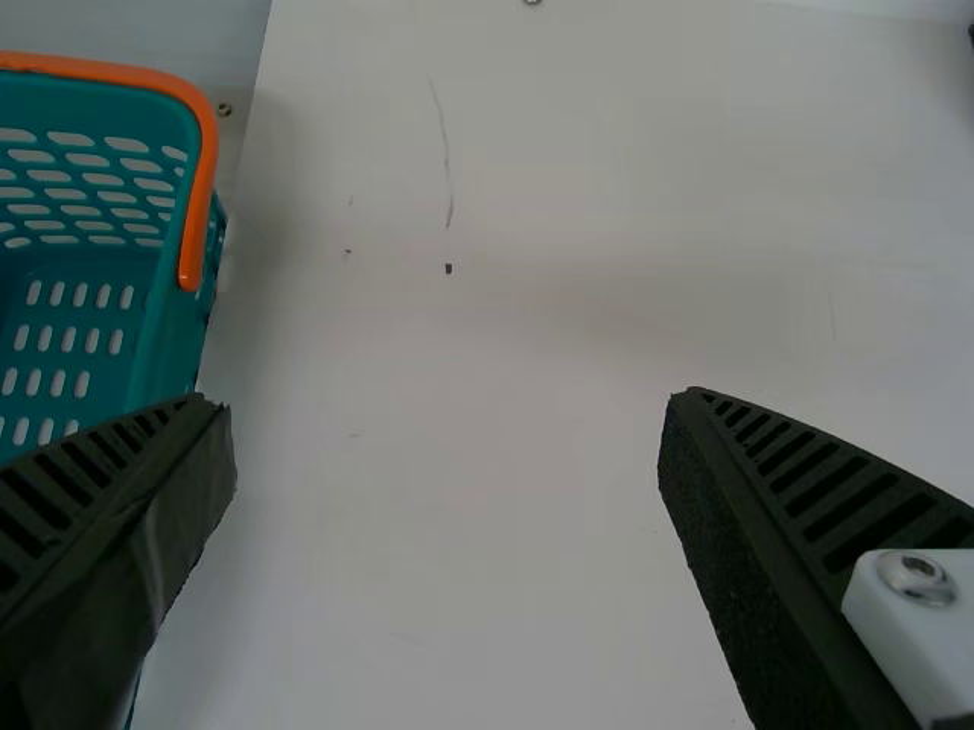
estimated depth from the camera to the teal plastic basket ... 0.463 m
